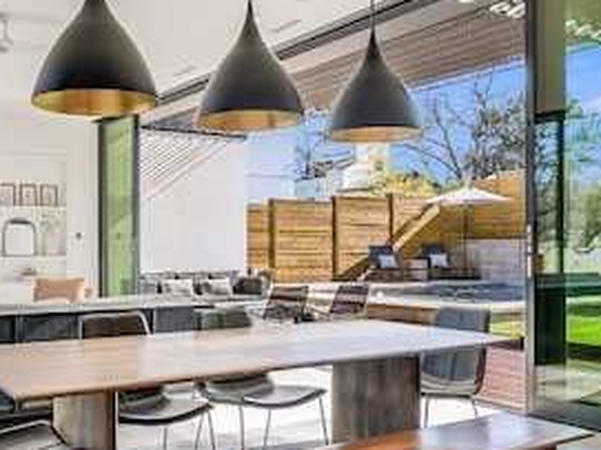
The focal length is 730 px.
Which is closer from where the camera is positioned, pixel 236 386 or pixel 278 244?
pixel 236 386

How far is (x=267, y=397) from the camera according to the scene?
366 cm

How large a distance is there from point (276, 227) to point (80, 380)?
10.0 meters

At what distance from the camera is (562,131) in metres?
4.75

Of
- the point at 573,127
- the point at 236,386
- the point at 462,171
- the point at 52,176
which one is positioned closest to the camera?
the point at 236,386

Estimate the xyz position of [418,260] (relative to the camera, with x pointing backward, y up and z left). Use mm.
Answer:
(-12568, -597, -1872)

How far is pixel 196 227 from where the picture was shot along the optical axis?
11.6m

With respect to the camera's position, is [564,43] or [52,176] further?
[52,176]

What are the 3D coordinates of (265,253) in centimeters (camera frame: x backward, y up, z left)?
(-1217, -48, 64)

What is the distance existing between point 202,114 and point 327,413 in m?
2.51

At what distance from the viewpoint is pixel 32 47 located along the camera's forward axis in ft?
20.3

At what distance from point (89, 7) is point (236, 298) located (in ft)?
22.5

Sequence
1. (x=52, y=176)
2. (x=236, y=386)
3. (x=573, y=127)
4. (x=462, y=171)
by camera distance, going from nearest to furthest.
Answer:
1. (x=236, y=386)
2. (x=573, y=127)
3. (x=52, y=176)
4. (x=462, y=171)

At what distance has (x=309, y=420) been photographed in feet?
16.0

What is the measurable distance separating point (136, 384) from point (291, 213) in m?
10.2

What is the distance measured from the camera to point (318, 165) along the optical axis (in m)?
15.0

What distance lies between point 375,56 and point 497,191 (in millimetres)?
8833

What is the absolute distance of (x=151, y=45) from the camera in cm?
639

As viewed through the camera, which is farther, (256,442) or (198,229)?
(198,229)

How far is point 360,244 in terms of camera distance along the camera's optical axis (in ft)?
41.8

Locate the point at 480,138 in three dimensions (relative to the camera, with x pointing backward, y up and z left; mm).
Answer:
(-13683, 1529, -3099)

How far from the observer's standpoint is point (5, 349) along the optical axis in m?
2.91

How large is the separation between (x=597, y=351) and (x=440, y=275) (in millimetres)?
7807
